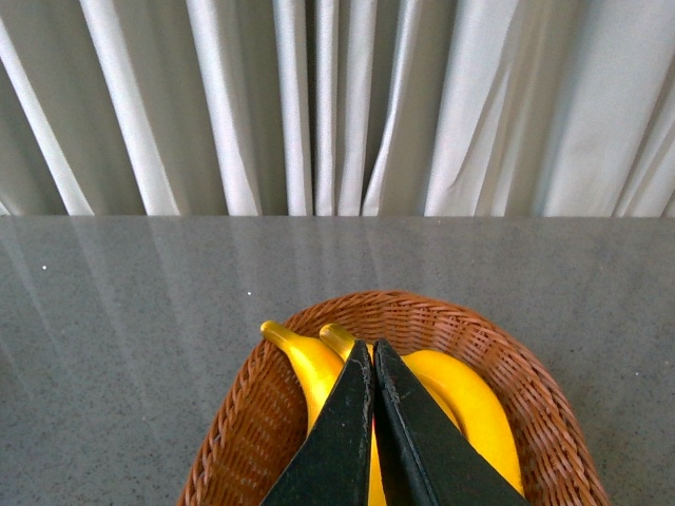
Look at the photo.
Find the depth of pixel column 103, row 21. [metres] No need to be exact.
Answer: 0.51
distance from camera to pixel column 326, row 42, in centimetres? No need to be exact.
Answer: 51
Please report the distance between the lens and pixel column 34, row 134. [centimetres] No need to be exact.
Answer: 63
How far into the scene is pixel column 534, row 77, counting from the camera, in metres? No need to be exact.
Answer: 0.54
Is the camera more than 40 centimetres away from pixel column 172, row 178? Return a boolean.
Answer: True
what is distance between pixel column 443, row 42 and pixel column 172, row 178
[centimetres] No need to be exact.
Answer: 43
